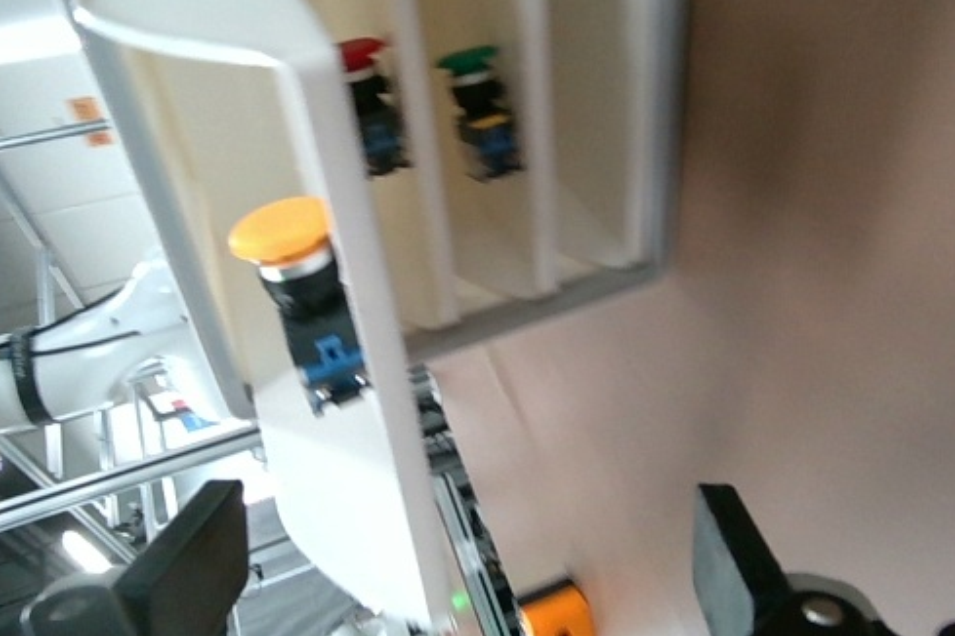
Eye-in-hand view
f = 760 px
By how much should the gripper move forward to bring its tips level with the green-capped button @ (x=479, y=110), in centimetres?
Counting only the direction the gripper points, the green-capped button @ (x=479, y=110) is ahead of the jaw tips by 30 cm.
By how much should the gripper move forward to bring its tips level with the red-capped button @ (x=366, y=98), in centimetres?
Counting only the direction the gripper points, the red-capped button @ (x=366, y=98) is ahead of the jaw tips by 28 cm.
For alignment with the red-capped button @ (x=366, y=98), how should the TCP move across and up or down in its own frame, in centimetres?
The sideways and vertical offset from the gripper's axis to the red-capped button @ (x=366, y=98) is 8 cm left and 12 cm up.
